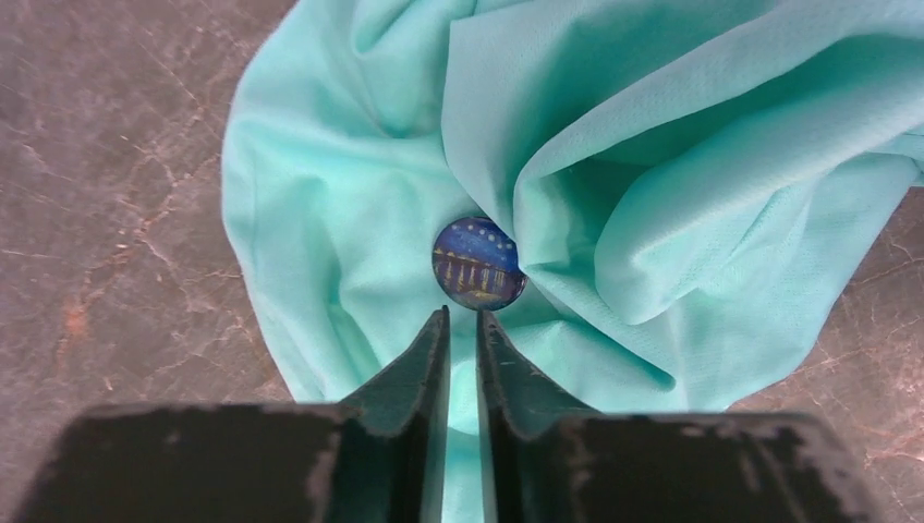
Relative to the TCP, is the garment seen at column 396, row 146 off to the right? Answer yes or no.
No
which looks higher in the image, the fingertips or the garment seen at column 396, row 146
The garment seen at column 396, row 146
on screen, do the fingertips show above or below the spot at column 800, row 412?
Above
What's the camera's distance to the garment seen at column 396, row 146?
18.9 cm
